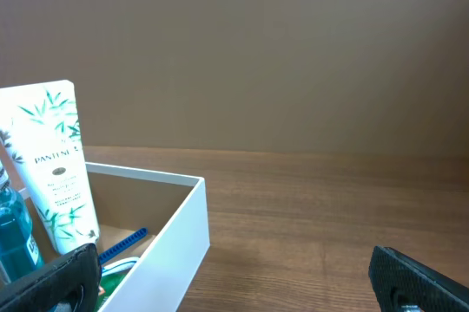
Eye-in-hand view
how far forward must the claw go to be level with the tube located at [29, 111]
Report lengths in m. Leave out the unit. 0.179
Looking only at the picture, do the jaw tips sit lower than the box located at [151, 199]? yes
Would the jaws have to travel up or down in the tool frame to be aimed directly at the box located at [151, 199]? down
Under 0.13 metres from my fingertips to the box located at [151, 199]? no
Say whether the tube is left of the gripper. yes
